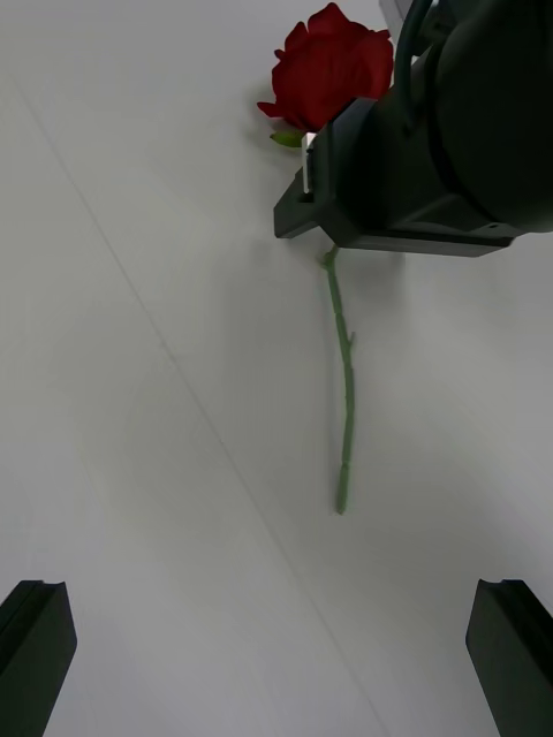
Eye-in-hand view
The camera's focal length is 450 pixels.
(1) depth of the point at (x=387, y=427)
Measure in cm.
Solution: About 31.1 centimetres.
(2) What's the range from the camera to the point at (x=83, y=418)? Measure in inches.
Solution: About 10.1 inches.
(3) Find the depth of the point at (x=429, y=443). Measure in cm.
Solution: About 31.9 centimetres.
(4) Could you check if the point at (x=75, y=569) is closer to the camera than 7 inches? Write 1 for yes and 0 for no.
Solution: 0
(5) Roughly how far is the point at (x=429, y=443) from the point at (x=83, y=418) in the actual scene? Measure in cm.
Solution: About 22.8 centimetres.
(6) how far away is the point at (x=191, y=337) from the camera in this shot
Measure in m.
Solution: About 0.280 metres.
